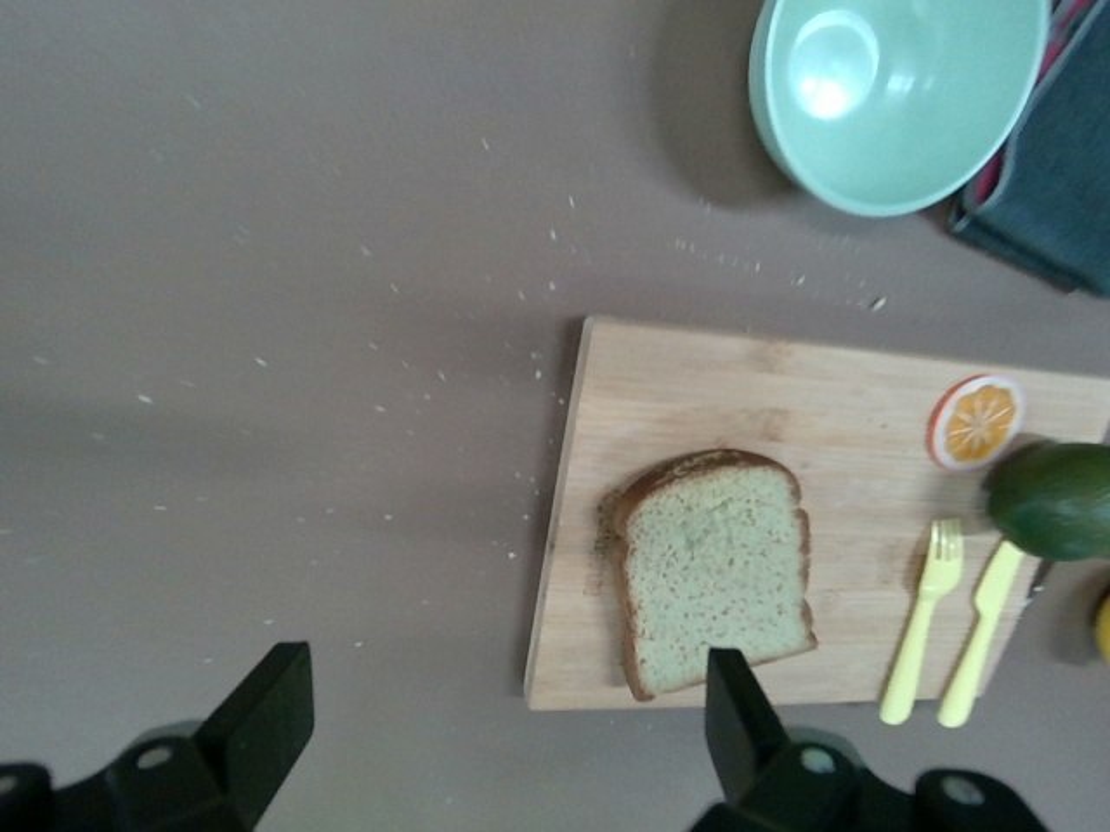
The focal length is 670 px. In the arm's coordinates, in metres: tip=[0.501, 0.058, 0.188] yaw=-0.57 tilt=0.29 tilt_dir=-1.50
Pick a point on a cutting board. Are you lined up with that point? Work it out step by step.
Cutting board: pixel (661, 394)
Where the gripper would land: (466, 412)
Gap right in the image ≈ 0.097 m
Gap up in the image ≈ 0.008 m
Image right, in the arm's axes = (cos(yaw), sin(yaw)) = (cos(-0.57), sin(-0.57)) = (0.842, -0.540)
Image up, in the arm's axes = (-sin(yaw), cos(yaw)) = (0.540, 0.842)
Move = gap right · image right + gap up · image up = 0.097 · (0.842, -0.540) + 0.008 · (0.540, 0.842) = (0.086, -0.046) m
Target = tip + move = (0.501, 0.058) + (0.086, -0.046) = (0.587, 0.012) m
Distance to move = √(0.086² + (-0.046)²) = 0.098 m
Lined up (within 0.02 m)? 0.098 ≥ 0.02, so no
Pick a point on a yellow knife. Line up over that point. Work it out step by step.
Yellow knife: pixel (996, 581)
Where the gripper would land: (466, 412)
Gap right in the image ≈ 0.327 m
Gap up in the image ≈ -0.132 m
Image right, in the arm's axes = (cos(yaw), sin(yaw)) = (cos(-0.57), sin(-0.57)) = (0.842, -0.540)
Image up, in the arm's axes = (-sin(yaw), cos(yaw)) = (0.540, 0.842)
Move = gap right · image right + gap up · image up = 0.327 · (0.842, -0.540) + (-0.132) · (0.540, 0.842) = (0.204, -0.288) m
Target = tip + move = (0.501, 0.058) + (0.204, -0.288) = (0.705, -0.230) m
Distance to move = √(0.204² + (-0.288)²) = 0.353 m
Lined up to begin with (within 0.02 m)? 0.353 ≥ 0.02, so no
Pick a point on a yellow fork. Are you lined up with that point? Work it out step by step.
Yellow fork: pixel (942, 571)
Where the gripper would land: (466, 412)
Gap right in the image ≈ 0.277 m
Gap up in the image ≈ -0.113 m
Image right, in the arm's axes = (cos(yaw), sin(yaw)) = (cos(-0.57), sin(-0.57)) = (0.842, -0.540)
Image up, in the arm's axes = (-sin(yaw), cos(yaw)) = (0.540, 0.842)
Move = gap right · image right + gap up · image up = 0.277 · (0.842, -0.540) + (-0.113) · (0.540, 0.842) = (0.172, -0.245) m
Target = tip + move = (0.501, 0.058) + (0.172, -0.245) = (0.673, -0.187) m
Distance to move = √(0.172² + (-0.245)²) = 0.299 m
Lined up (within 0.02 m)? 0.299 ≥ 0.02, so no
